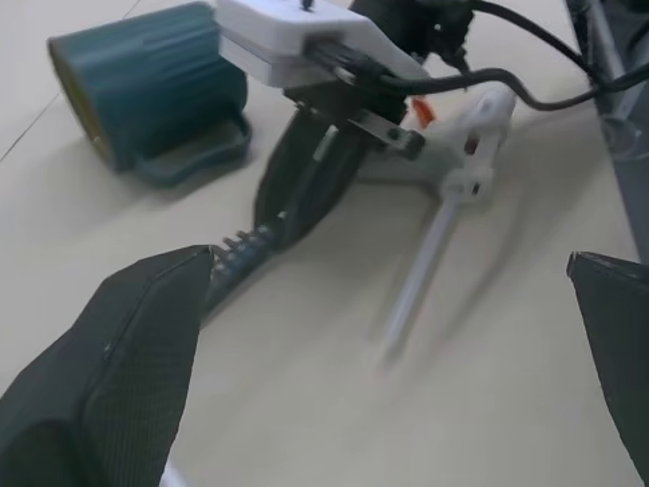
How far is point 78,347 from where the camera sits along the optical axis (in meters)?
0.07

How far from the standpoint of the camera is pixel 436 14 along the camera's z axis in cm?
27.0

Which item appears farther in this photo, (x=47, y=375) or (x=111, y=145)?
(x=111, y=145)

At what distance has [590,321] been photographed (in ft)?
0.30

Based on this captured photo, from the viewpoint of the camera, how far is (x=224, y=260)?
0.910 feet

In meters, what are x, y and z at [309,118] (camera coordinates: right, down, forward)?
(-0.007, -0.064, 0.271)

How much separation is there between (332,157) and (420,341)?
101 millimetres

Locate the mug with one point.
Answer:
(150, 78)

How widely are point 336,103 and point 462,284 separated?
11.3 centimetres

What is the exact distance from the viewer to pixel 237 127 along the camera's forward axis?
1.144 ft

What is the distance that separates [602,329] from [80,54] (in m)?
0.30

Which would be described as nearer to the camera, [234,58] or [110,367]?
[110,367]

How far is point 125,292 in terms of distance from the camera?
7.5 cm

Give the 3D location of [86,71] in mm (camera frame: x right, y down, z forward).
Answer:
(-130, -95, 294)

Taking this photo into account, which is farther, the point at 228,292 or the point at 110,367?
the point at 228,292

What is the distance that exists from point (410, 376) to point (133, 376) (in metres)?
0.19

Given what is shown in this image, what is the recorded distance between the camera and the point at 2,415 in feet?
0.19

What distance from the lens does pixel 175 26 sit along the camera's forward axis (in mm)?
316
